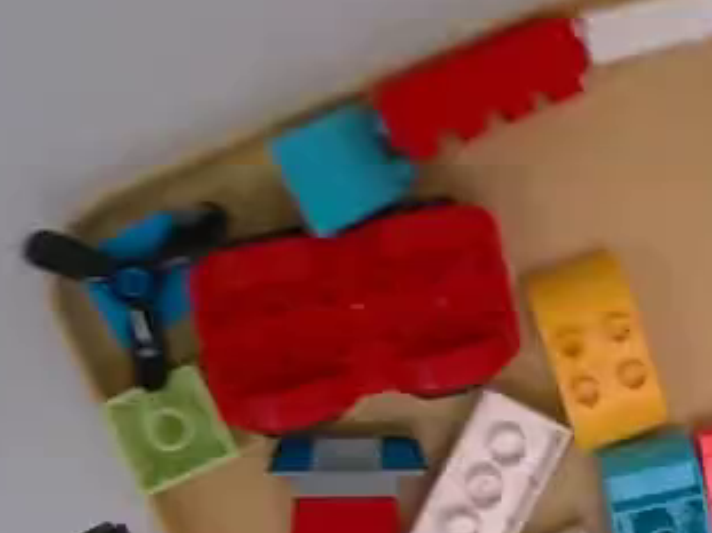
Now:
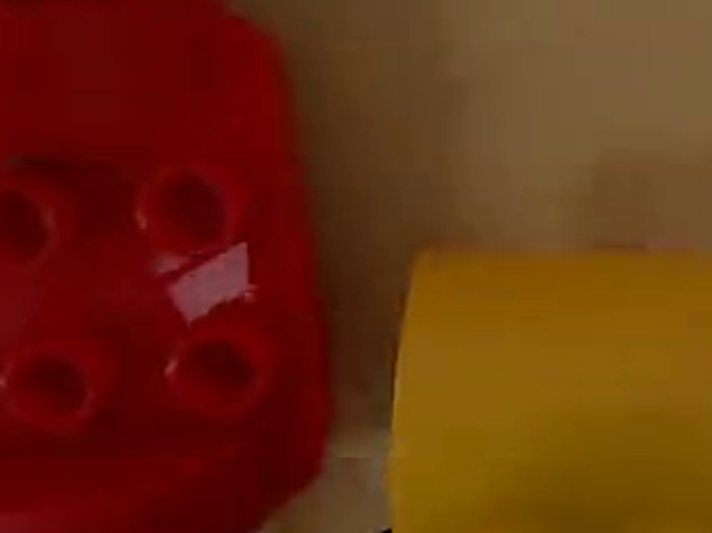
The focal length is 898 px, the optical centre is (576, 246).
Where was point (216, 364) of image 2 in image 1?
[486, 304]
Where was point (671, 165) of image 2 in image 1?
[604, 236]
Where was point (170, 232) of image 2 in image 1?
[474, 263]
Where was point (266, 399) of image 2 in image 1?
[501, 313]
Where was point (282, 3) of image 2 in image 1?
[473, 203]
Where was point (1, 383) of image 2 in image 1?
[432, 313]
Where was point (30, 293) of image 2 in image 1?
[436, 287]
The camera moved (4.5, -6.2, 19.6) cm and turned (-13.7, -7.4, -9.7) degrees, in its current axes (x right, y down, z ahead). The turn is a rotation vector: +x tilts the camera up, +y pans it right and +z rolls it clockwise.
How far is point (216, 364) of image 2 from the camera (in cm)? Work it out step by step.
In image 1: (486, 304)
Lens distortion: small
Without the rotation = (486, 304) rotated by (13.7, 7.4, 9.7) degrees = (612, 82)
Parallax in x = 612 - 216 = 396 px
Pixels from centre = 612 - 576 = 36 px
Depth = (focal length · move right - pixels from centre · move ahead) / parallax = (898 · 4.5 - 36 · 19.6) / 396 = (4041 - 705.6) / 396 = 3335.4 / 396 = 8.4 cm
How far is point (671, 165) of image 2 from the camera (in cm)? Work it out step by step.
In image 1: (604, 236)
Lens distortion: small
Without the rotation = (604, 236) rotated by (13.7, 7.4, 9.7) degrees = (744, 31)
Parallax in y = 31 - 165 = -134 px
Pixels from centre = 31 - 246 = -215 px
Depth = (focal length · move down - pixels from centre · move ahead) / parallax = (898 · (-6.2) - (-215) · 19.6) / (-134) = (-5567.6 - (-4214)) / (-134) = -1353.6 / (-134) = 10.1 cm
